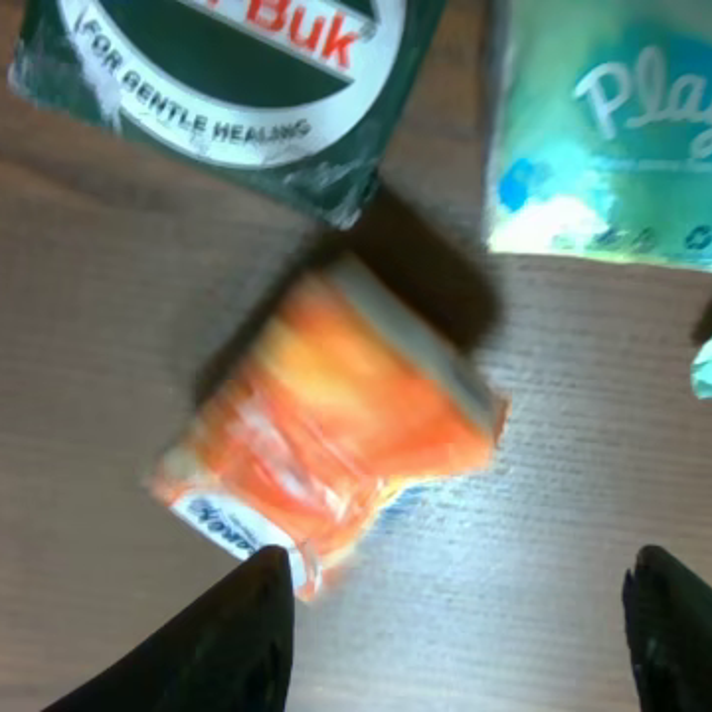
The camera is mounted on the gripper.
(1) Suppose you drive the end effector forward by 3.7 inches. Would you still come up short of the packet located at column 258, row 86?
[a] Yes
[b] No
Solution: [b] No
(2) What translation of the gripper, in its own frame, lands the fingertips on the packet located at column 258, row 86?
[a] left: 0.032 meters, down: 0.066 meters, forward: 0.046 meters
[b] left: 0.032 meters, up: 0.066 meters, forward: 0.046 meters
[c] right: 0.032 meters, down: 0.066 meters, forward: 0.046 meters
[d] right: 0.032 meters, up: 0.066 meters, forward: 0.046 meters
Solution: [b] left: 0.032 meters, up: 0.066 meters, forward: 0.046 meters
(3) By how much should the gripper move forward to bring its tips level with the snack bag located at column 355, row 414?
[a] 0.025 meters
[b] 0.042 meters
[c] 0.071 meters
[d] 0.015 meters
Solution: [b] 0.042 meters
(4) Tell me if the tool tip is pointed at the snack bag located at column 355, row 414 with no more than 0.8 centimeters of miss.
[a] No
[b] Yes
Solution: [a] No
